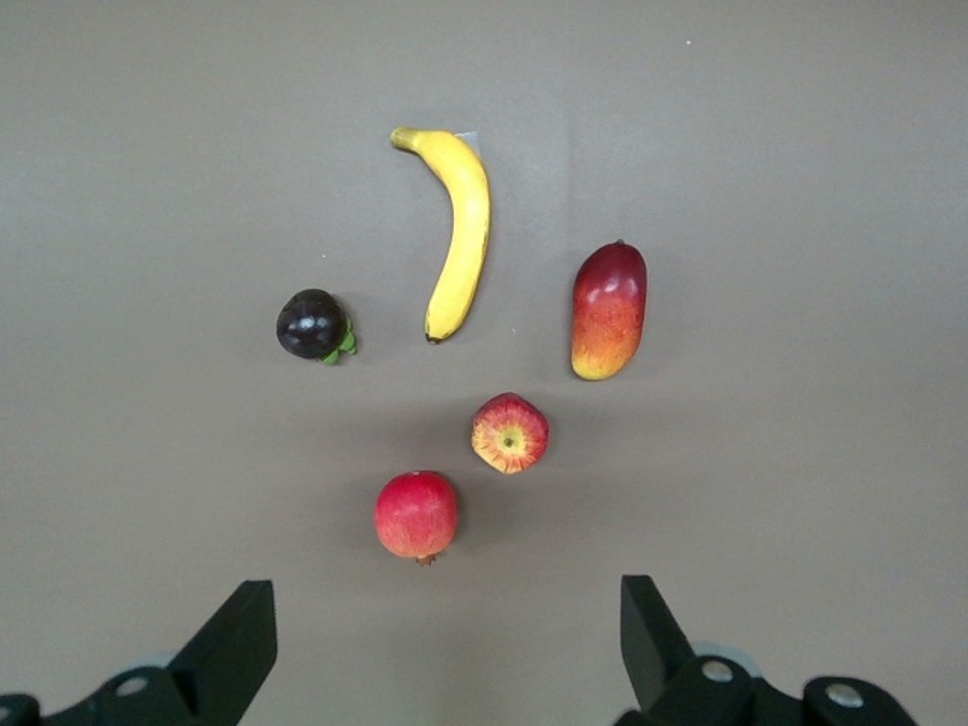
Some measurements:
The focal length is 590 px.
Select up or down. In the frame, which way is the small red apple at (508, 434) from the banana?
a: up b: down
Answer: b: down
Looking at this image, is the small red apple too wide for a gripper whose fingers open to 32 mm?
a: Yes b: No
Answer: a: Yes
